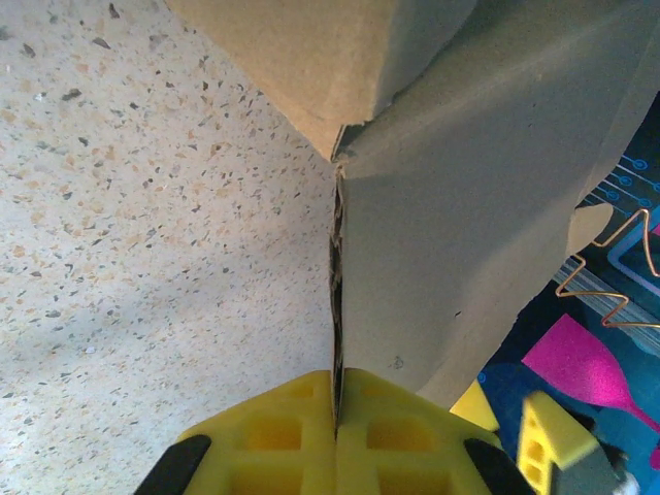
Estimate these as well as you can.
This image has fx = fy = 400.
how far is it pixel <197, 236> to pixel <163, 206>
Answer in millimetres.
That's roughly 24 mm.

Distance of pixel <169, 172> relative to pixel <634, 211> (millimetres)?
Roughly 687 mm.

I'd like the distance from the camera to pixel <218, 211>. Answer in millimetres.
157 mm, roughly.

